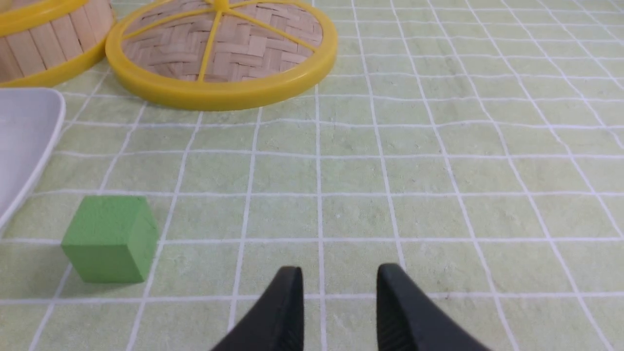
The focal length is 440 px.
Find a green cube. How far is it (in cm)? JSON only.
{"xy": [110, 239], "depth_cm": 22.7}
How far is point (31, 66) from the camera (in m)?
0.383
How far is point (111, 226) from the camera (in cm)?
23.3
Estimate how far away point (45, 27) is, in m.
0.372
